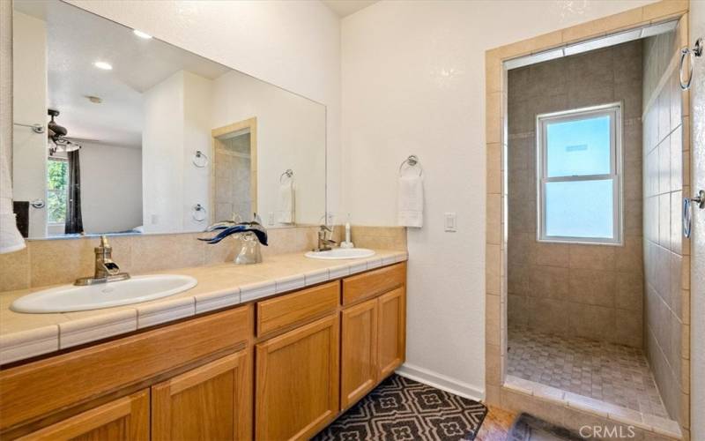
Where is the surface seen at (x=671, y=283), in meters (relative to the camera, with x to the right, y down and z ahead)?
(1.65, 0.33, 1.64)

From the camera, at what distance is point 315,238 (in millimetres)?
2342

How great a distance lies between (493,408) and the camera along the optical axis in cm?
186

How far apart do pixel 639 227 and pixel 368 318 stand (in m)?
2.45

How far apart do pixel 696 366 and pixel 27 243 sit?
266cm

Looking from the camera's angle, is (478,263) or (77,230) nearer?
(77,230)

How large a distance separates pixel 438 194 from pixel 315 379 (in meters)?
1.33

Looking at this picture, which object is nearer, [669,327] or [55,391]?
[55,391]

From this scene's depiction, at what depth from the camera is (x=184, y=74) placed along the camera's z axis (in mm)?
1620

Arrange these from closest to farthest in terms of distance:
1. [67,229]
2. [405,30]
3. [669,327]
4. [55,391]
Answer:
[55,391], [67,229], [669,327], [405,30]

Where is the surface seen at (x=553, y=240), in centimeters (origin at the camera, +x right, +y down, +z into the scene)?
(193, 19, 304)

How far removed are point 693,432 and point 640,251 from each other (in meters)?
1.70

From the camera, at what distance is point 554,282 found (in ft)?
9.87

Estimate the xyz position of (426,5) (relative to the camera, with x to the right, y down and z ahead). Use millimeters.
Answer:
(497, -1449, 2150)

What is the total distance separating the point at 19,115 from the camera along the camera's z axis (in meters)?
1.15

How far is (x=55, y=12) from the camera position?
1.21 meters

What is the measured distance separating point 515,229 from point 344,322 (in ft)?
7.68

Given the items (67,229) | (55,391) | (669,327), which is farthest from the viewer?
(669,327)

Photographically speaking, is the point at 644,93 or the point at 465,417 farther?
the point at 644,93

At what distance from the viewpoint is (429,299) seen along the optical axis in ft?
7.06

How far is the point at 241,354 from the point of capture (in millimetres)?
1186

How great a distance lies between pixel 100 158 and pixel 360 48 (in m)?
1.92

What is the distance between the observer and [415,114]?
2191 millimetres
